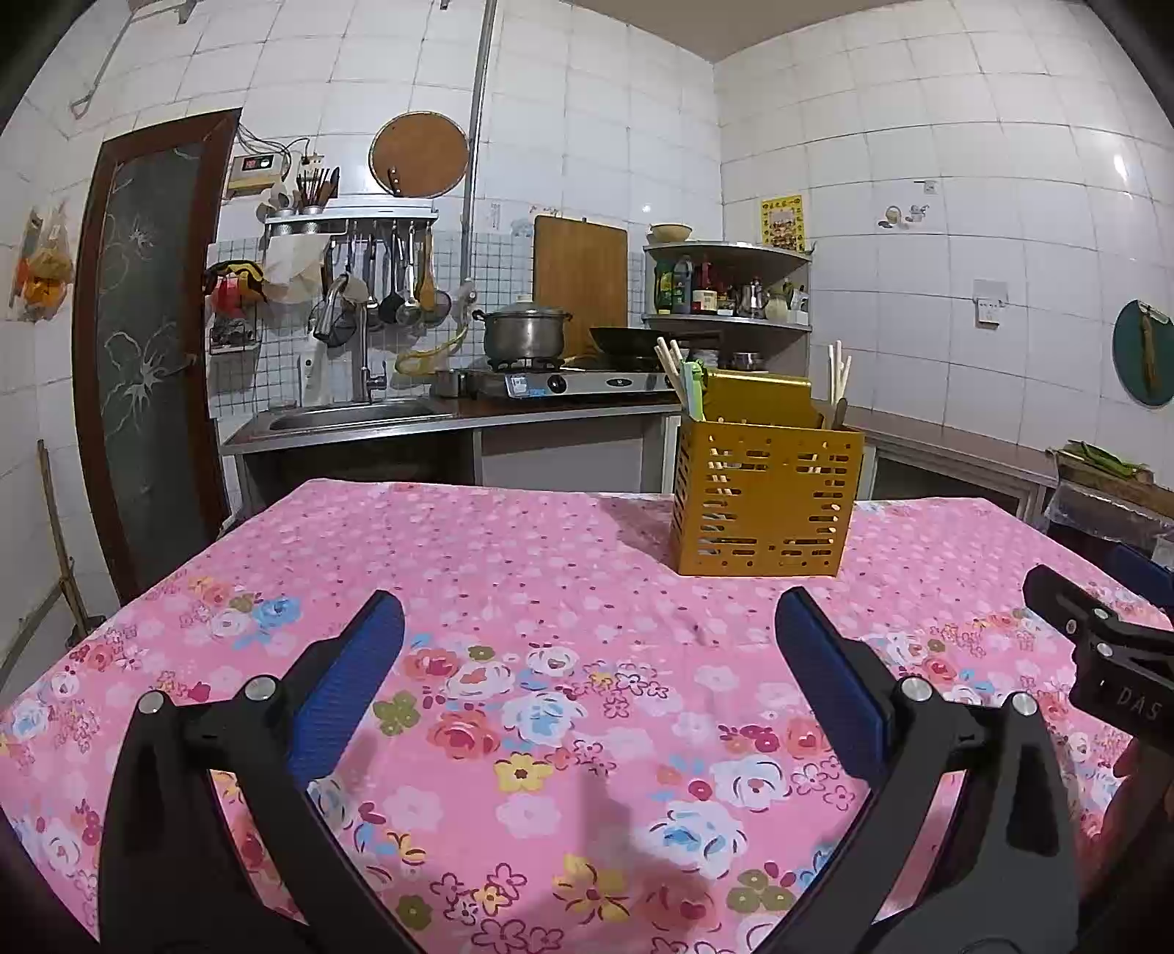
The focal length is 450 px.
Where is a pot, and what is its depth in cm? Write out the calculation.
Location: (523, 333)
Edge pixels: (485, 335), (563, 329)
Size in pixels = sqrt((563 - 485)**2 + (335 - 329)**2) = 78 px
Physical size ~ 23.3 cm
Distance = focal length * physical size / size in pixels = 450 * 23.3 / 78 = 134.4 cm
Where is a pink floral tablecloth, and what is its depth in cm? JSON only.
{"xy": [512, 586], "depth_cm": 33.4}
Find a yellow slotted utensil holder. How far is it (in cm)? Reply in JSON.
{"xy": [768, 498], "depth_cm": 34.6}
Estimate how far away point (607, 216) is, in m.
1.735
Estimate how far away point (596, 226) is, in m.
1.697
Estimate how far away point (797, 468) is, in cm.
34.0
